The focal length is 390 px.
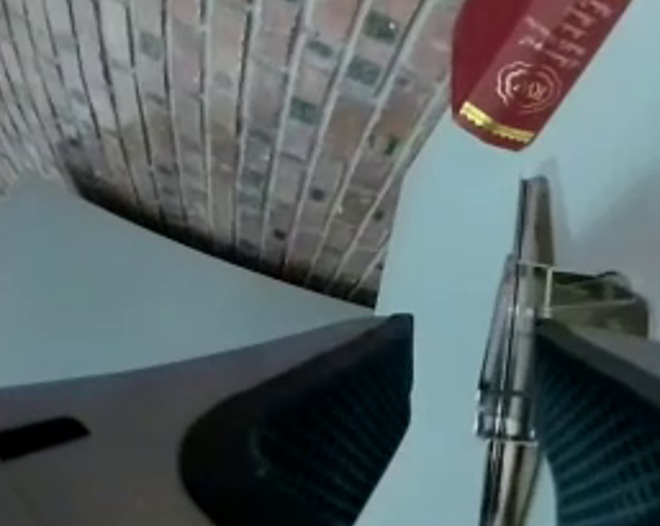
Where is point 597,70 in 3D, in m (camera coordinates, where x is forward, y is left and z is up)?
(0.132, -0.119, 0.084)

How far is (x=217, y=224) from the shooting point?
0.876 meters

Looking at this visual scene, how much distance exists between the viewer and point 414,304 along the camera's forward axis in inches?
13.01

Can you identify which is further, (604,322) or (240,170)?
(240,170)

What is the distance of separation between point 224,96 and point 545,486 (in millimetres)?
554

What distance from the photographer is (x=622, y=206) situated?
10.9 centimetres

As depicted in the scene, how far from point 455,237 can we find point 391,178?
1.048 ft

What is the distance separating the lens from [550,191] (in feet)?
0.520

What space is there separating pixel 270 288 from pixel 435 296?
1.965ft

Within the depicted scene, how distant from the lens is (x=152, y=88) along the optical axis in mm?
562

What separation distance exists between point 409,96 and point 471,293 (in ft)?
0.982

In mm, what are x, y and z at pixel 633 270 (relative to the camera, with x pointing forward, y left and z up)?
(101, -93, -8)

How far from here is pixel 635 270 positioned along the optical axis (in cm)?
10.0

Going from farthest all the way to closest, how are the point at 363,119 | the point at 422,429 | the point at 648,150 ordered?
the point at 363,119, the point at 422,429, the point at 648,150

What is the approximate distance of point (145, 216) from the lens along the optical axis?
38.05 inches

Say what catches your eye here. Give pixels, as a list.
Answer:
- plate (514, 337)

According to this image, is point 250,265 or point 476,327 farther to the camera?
point 250,265

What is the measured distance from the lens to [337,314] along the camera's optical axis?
85.7 cm
